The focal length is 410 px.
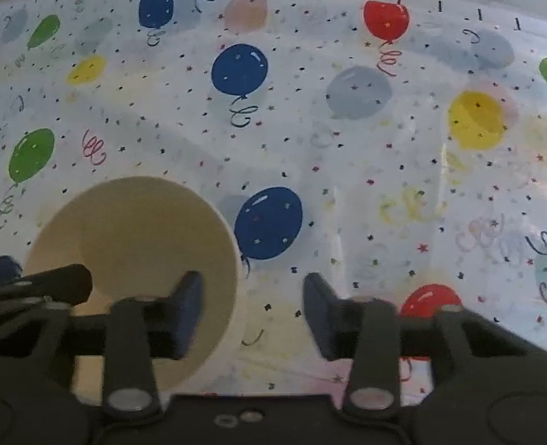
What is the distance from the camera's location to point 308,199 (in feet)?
0.793

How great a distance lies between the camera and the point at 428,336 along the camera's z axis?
85mm

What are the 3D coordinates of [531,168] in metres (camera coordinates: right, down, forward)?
(0.171, -0.031, 0.232)

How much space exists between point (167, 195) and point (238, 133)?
93 mm

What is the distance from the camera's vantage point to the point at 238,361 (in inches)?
8.07

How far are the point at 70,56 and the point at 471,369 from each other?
15.59 inches

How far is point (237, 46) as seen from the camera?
1.009 ft

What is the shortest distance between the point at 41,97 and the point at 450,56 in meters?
0.349

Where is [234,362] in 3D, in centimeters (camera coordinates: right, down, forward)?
(-1.9, 7.3, 20.5)

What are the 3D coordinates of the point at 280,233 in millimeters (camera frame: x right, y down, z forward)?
(4, 6, 235)

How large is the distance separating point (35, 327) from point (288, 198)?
7.11 inches

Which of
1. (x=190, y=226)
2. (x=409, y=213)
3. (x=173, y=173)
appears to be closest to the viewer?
(x=190, y=226)

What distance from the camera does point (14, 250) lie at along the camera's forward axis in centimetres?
24.8

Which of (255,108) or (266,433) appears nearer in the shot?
(266,433)

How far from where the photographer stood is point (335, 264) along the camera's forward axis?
223 millimetres

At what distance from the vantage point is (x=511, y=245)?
8.37 inches

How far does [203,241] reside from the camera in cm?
18.4

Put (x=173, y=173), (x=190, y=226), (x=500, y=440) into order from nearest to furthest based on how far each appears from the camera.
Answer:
(x=500, y=440), (x=190, y=226), (x=173, y=173)

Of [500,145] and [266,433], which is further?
[500,145]

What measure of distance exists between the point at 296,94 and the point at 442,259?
149 millimetres

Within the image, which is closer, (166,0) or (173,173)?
(173,173)

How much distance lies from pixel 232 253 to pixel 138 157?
139mm

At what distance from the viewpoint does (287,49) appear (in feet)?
0.981
